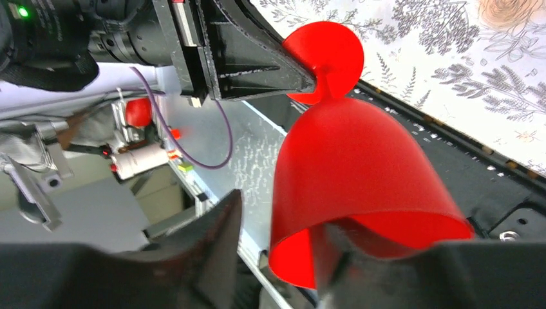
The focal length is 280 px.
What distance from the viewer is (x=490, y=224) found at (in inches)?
10.62

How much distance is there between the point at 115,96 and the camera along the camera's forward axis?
2.509ft

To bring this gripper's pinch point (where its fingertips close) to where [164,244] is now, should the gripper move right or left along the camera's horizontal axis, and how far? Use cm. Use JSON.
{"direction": "left", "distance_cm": 2.8}

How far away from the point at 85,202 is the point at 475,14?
9.056ft

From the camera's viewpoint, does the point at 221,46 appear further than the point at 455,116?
No

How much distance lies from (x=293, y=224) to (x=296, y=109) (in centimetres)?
32.2

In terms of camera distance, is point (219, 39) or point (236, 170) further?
point (236, 170)

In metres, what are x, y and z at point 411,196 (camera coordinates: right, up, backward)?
(0.052, -0.015, -0.107)

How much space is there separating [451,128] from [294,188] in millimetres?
224

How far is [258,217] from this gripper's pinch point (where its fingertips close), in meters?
0.487

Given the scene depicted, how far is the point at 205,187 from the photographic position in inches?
31.60

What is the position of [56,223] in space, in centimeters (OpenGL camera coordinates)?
(-50.1, -15.1, -62.9)

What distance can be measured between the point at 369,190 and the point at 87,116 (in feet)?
2.792

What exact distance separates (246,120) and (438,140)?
1.096 feet

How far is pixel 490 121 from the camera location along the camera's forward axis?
245 millimetres

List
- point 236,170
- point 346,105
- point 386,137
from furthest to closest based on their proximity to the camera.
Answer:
point 236,170
point 346,105
point 386,137

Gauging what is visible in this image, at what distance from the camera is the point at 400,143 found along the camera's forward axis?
0.131m

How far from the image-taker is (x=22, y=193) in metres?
0.595

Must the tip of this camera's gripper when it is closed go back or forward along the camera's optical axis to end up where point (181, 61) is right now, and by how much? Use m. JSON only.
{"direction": "forward", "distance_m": 0.046}

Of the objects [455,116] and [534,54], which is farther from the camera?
[455,116]

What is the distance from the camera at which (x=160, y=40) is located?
7.78 inches

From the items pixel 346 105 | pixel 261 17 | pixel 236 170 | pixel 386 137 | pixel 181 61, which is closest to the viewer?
pixel 386 137

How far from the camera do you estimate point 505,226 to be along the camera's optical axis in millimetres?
256

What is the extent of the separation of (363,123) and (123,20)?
0.179 m

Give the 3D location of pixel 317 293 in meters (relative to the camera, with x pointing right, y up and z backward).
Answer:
(0.017, -0.054, -0.110)

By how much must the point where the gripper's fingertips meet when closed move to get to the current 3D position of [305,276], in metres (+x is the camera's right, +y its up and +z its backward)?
(0.017, -0.045, 0.001)

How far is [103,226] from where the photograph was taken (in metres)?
2.202
